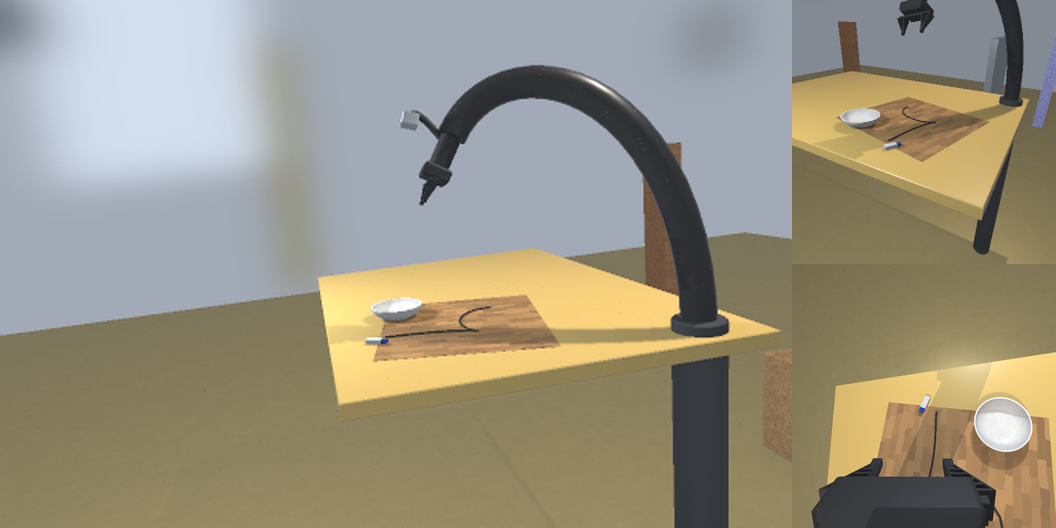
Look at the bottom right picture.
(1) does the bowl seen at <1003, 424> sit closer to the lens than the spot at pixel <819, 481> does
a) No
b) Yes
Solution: b
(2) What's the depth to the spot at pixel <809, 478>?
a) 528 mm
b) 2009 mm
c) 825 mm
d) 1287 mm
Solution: d
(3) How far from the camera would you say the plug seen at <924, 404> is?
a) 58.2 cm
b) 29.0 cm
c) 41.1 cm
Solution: c
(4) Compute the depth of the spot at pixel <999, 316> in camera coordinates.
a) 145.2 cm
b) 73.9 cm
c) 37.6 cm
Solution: a
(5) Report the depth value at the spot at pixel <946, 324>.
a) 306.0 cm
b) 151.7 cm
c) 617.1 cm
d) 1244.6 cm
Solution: b
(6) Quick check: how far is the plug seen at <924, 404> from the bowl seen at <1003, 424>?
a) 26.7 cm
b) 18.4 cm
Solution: b
